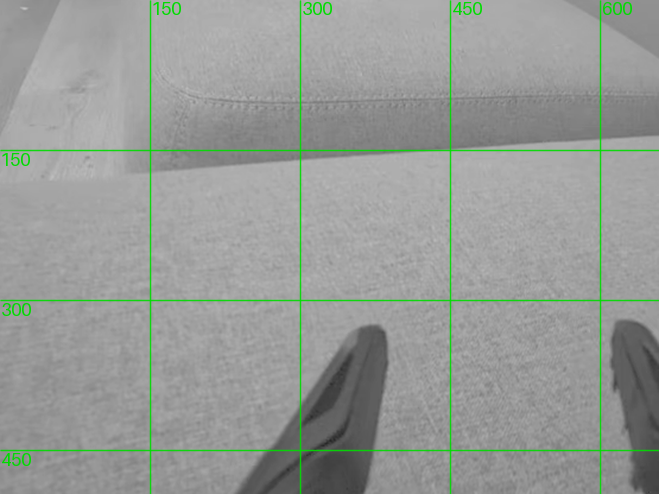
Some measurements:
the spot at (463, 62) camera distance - 52.6 cm
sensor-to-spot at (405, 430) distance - 14.9 cm
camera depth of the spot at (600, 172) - 29.2 cm
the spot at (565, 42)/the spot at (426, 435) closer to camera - the spot at (426, 435)
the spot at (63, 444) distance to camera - 15.6 cm
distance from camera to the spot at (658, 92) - 55.2 cm
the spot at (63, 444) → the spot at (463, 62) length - 46.6 cm
